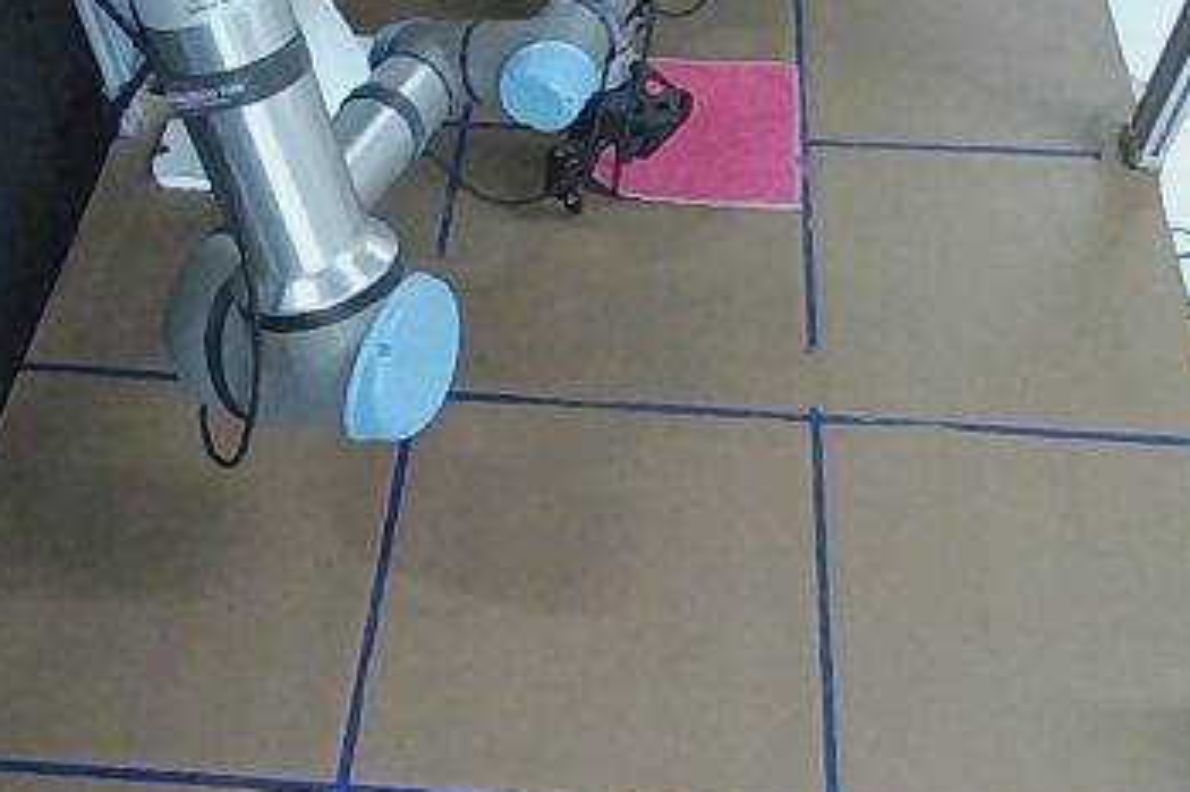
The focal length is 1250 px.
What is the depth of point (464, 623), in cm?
110.8
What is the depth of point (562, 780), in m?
1.024
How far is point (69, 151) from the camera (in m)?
1.555
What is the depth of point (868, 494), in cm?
118.3
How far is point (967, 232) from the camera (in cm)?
138.8
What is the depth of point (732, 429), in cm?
122.7
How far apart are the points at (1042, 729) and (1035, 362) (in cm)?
39.9
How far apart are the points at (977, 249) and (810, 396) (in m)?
0.283
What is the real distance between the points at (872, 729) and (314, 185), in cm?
63.9
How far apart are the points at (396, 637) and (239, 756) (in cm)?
16.3
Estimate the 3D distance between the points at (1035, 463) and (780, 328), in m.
0.287
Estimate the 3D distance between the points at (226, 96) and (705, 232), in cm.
74.6
